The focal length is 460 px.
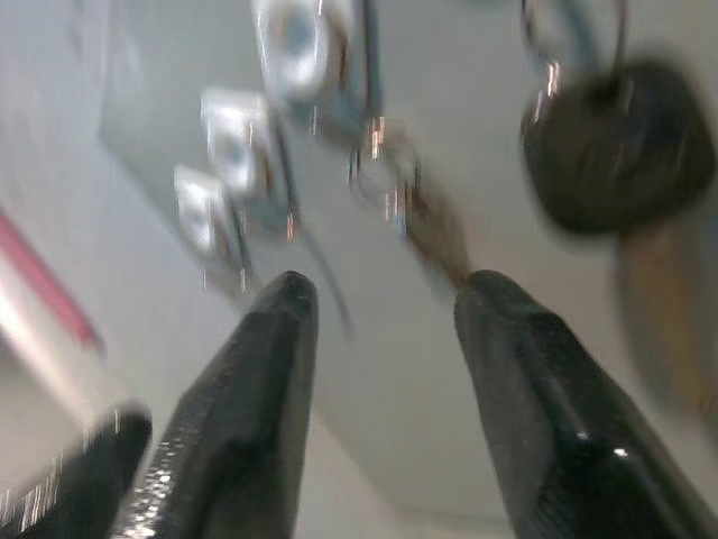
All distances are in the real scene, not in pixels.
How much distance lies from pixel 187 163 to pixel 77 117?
4.50 inches

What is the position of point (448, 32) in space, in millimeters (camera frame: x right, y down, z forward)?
(22, -58, 113)

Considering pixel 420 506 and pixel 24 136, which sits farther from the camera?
pixel 24 136

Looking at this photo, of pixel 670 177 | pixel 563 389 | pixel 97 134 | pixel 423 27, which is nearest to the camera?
pixel 563 389

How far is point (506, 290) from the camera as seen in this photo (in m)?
0.088

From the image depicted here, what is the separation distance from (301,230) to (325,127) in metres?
0.053

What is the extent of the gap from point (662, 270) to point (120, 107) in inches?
10.11

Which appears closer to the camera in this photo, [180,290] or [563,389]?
[563,389]

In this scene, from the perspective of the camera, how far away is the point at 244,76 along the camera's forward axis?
0.172m

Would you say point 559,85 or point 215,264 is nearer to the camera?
point 559,85

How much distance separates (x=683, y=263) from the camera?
0.102m

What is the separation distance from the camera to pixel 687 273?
102 mm

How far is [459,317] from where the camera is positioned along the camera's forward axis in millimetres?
106

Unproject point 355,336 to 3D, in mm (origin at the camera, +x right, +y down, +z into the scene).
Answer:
(-2, 33, 207)

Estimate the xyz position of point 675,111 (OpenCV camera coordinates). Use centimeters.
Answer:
(5.5, -2.7, 7.9)

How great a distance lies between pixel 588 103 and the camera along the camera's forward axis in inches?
3.33

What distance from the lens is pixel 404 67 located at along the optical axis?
12.6 centimetres

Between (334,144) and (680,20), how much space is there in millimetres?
101

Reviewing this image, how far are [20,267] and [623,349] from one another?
25.78 inches

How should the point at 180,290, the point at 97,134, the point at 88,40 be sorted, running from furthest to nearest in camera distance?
the point at 180,290
the point at 97,134
the point at 88,40

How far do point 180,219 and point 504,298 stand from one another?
225 millimetres

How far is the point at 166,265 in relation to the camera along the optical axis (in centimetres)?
32.1

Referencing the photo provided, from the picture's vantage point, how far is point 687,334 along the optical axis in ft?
0.358
